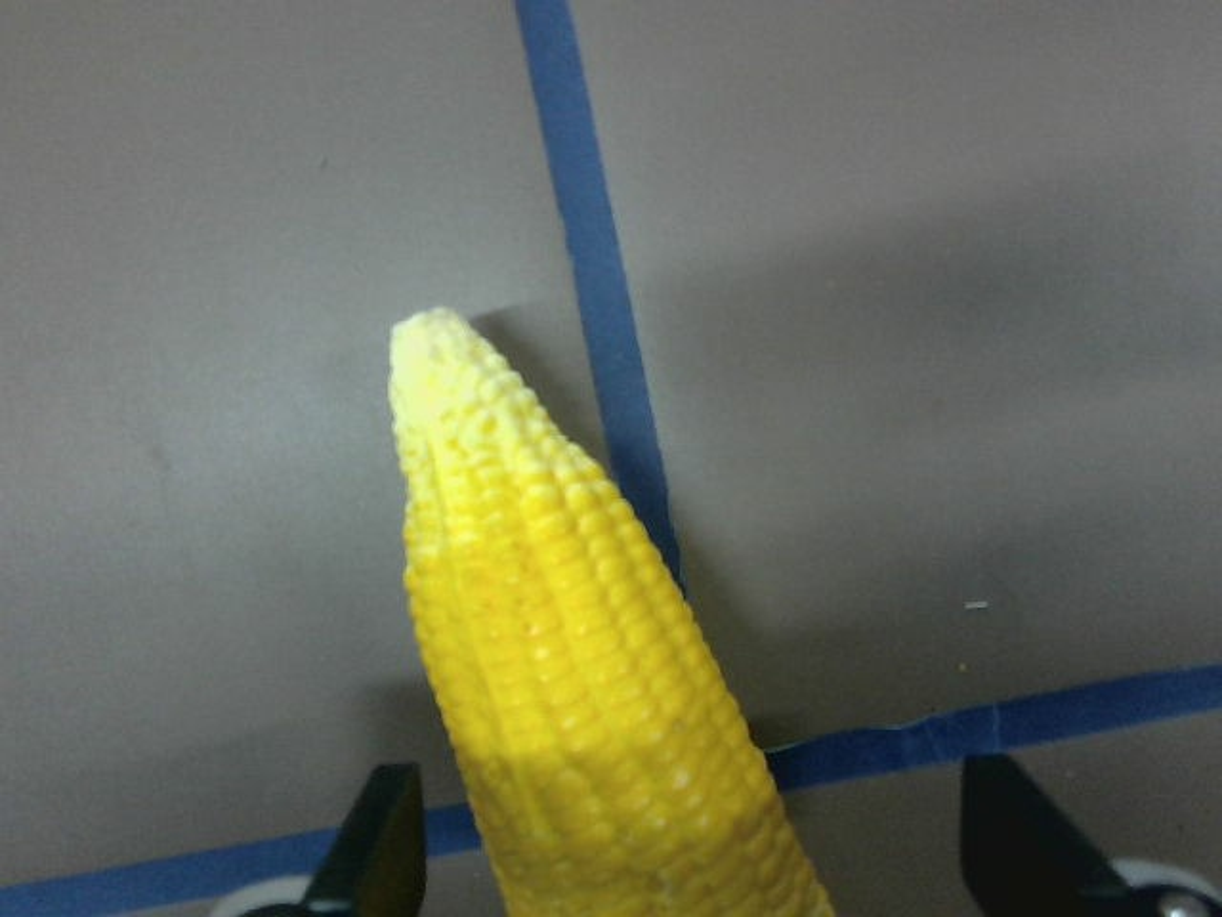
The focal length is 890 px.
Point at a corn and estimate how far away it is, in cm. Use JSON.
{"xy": [621, 788], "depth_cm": 13.0}
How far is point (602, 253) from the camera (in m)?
0.167
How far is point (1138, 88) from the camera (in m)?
0.163
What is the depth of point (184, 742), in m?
0.177
